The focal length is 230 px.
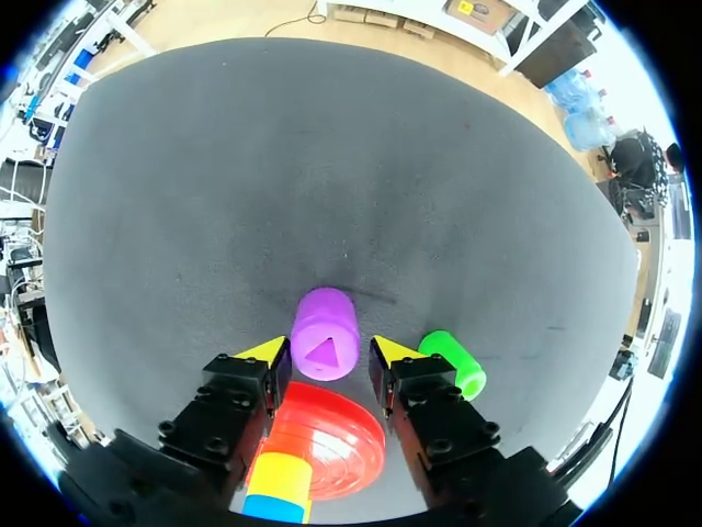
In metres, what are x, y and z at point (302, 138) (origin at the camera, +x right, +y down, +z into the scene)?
(-0.023, -0.076, 0.135)

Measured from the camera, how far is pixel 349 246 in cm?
14.0

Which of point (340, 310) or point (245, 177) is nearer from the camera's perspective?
point (340, 310)

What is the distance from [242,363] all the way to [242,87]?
0.594ft

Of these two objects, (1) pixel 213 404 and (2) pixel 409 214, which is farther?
(2) pixel 409 214

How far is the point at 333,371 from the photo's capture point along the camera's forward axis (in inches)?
3.60

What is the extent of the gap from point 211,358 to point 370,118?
0.21 meters

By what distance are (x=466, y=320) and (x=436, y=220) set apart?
7.5cm

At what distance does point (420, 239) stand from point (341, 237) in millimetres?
50

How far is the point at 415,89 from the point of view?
0.13 metres

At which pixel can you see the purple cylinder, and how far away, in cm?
(324, 328), 9.3 cm

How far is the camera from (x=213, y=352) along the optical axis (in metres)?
0.15

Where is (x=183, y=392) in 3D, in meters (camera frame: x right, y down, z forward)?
(-0.140, 0.124, 0.149)

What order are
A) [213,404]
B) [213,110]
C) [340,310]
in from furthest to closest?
1. [213,110]
2. [340,310]
3. [213,404]

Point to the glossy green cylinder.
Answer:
[454, 360]

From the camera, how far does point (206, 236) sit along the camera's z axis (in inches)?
5.49

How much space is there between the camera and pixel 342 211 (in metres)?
0.14

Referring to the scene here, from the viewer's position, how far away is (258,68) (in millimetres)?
129

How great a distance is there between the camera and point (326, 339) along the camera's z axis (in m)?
0.09
